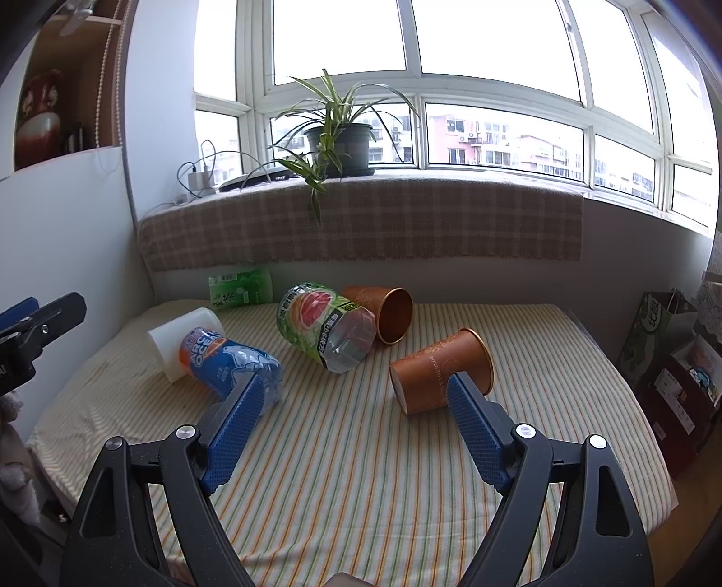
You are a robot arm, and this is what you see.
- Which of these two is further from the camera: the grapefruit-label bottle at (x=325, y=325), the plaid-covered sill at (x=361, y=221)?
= plaid-covered sill
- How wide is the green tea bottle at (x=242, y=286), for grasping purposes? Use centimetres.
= 5.8
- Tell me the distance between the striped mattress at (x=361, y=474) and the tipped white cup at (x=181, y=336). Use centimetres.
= 25.5
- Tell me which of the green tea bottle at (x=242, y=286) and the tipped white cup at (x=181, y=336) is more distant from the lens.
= green tea bottle
